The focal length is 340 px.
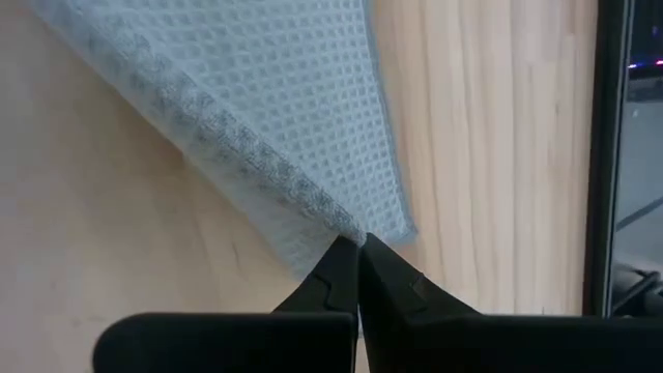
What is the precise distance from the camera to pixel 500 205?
0.954 feet

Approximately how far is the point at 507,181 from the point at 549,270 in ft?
0.443

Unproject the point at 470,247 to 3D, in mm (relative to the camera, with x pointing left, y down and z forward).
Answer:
(-118, 48, 280)

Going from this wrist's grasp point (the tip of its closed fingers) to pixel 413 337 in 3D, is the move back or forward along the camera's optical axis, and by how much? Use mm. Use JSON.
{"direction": "back", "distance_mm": 53}

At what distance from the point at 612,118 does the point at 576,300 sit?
0.689 feet

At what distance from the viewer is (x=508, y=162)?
0.286 metres

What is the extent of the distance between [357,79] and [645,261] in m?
3.159

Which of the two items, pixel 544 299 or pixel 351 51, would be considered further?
pixel 544 299

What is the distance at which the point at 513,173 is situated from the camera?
292mm

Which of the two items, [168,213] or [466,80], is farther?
[466,80]

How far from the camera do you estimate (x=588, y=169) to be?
359 millimetres

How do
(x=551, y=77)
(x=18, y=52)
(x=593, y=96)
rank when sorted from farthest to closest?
(x=593, y=96)
(x=551, y=77)
(x=18, y=52)

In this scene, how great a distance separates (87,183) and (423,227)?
204mm

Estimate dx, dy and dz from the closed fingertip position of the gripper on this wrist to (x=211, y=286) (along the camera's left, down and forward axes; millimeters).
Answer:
(71, 32, 67)

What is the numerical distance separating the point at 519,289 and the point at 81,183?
360 mm

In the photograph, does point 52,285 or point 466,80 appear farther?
point 466,80

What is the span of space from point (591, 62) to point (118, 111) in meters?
0.402

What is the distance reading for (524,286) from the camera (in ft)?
1.087

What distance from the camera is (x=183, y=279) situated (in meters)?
0.168

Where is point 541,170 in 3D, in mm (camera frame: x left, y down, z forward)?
(-199, -18, 313)

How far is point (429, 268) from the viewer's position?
258 mm

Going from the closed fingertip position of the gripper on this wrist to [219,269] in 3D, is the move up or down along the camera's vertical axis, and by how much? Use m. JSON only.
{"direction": "down", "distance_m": 0.024}

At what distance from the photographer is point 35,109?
5.12 inches

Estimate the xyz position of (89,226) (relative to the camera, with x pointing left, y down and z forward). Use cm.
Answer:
(10.3, 1.6, 14.5)

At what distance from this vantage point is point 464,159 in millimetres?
258

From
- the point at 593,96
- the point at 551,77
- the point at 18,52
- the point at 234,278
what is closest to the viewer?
the point at 18,52

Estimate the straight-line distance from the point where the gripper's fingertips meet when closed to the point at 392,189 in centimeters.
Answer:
11.6
